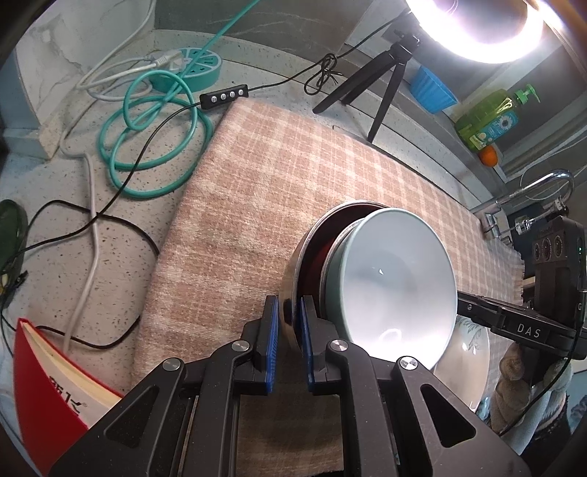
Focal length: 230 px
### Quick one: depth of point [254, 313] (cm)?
17cm

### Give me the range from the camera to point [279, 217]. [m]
0.20m

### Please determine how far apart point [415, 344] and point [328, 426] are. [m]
0.12m

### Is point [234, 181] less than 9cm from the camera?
nope

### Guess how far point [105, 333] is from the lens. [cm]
14cm

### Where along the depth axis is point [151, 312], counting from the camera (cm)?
14cm

